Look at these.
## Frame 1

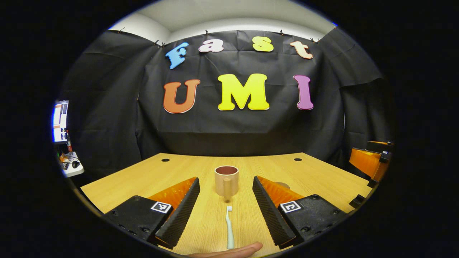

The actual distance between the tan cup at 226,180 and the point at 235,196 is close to 3.9 inches.
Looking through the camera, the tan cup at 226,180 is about 10.9 inches away.
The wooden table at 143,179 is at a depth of 13.6 inches.
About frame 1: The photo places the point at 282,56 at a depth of 26.7 inches.
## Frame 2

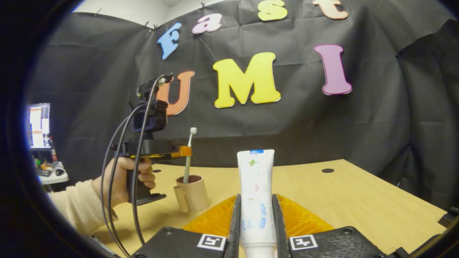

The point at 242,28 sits 32.4 inches from the camera.
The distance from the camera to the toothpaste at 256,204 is 4.4 inches.
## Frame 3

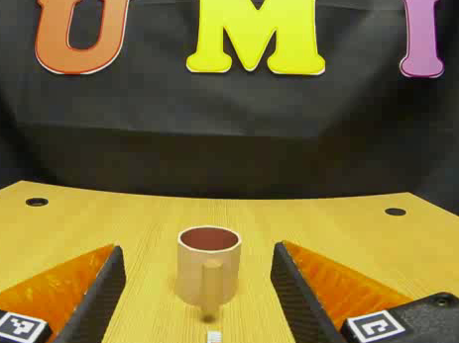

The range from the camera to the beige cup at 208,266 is 12.1 inches.
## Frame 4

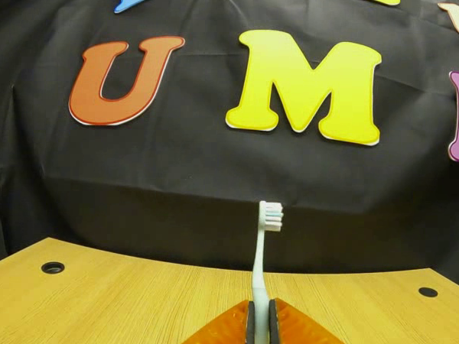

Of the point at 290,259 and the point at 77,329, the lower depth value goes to the point at 77,329.
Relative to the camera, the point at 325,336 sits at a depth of 3.3 inches.
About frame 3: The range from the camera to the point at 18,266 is 14.3 inches.
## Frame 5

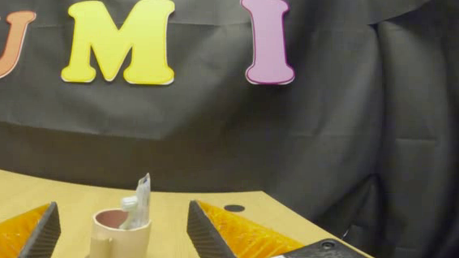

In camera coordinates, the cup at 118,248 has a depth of 10.1 inches.
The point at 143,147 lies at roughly 28.5 inches from the camera.
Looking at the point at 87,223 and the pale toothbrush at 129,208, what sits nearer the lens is the pale toothbrush at 129,208.
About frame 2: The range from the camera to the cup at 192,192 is 13.9 inches.
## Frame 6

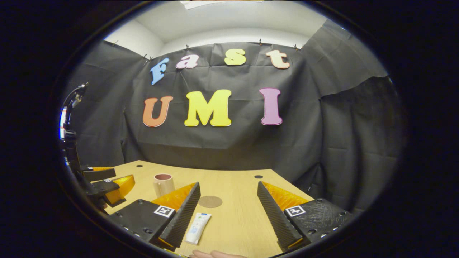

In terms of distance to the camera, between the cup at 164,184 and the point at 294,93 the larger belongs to the point at 294,93.
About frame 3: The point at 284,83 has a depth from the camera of 28.1 inches.
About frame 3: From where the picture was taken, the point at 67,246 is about 17.8 inches away.
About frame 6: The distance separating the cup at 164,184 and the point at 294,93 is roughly 39.2 inches.
